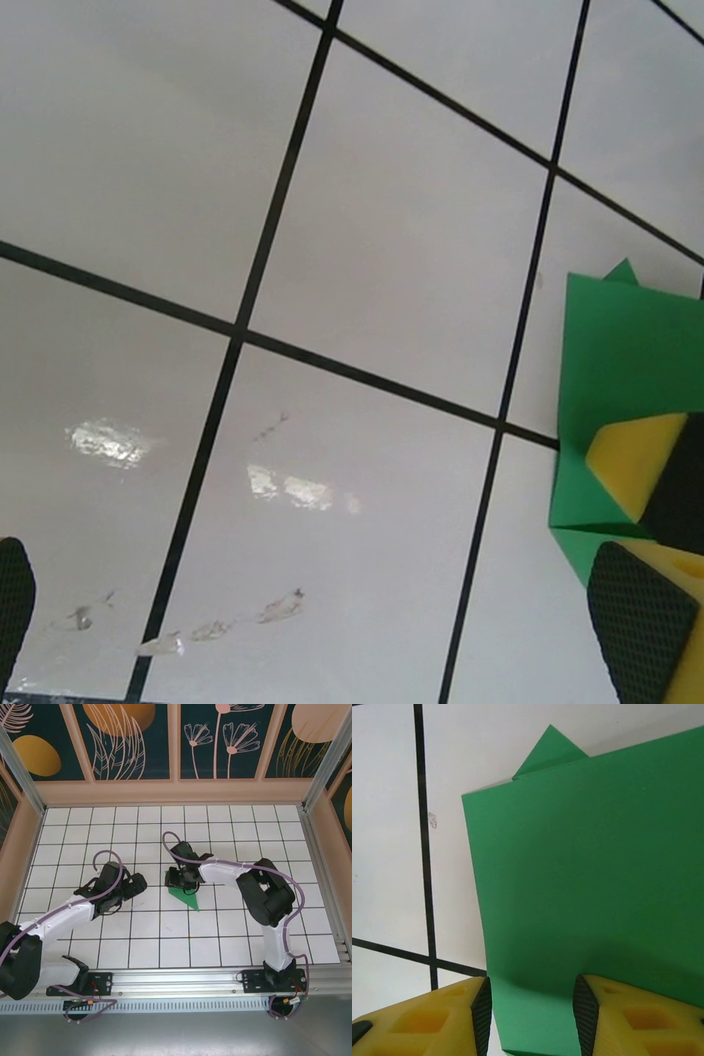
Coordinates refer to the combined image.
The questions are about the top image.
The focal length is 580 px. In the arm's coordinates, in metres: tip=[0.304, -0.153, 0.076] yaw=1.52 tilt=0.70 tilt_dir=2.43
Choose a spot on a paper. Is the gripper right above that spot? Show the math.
Paper: pixel (665, 360)
Spot straight below the gripper: (191, 500)
Offset right in the picture ≈ 0.199 m
Offset up in the picture ≈ 0.043 m
Picture right, in the arm's axes = (cos(yaw), sin(yaw)) = (cos(1.52), sin(1.52)) = (0.051, 0.999)
Picture up, in the arm's axes = (-sin(yaw), cos(yaw)) = (-0.999, 0.051)
Move = offset right · picture right + offset up · picture up = 0.199 · (0.051, 0.999) + 0.043 · (-0.999, 0.051) = (-0.033, 0.201) m
Target = tip + move = (0.304, -0.153) + (-0.033, 0.201) = (0.271, 0.048) m
Length of the move = √((-0.033)² + 0.201²) = 0.204 m
Lined up (within 0.02 m)? 0.204 ≥ 0.02, so no
